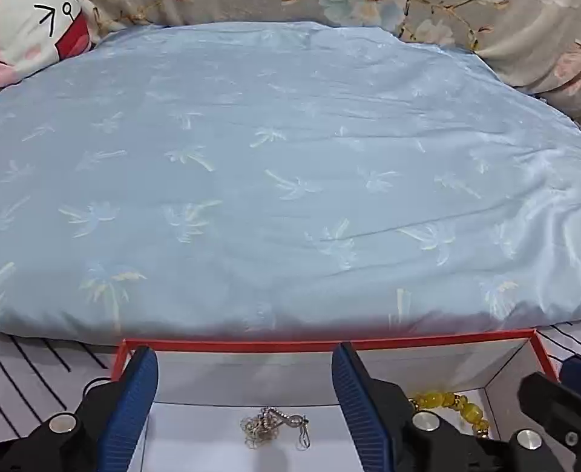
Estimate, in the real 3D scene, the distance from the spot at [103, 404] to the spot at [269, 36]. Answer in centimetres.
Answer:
about 82.9 centimetres
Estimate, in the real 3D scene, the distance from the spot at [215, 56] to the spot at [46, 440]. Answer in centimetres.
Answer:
about 68.1 centimetres
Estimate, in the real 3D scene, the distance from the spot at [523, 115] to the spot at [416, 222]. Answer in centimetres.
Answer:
about 62.9 centimetres
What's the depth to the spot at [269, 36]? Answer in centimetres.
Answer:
about 74.7 centimetres
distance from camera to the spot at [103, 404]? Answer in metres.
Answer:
about 0.078 metres
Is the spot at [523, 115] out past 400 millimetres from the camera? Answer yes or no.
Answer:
yes
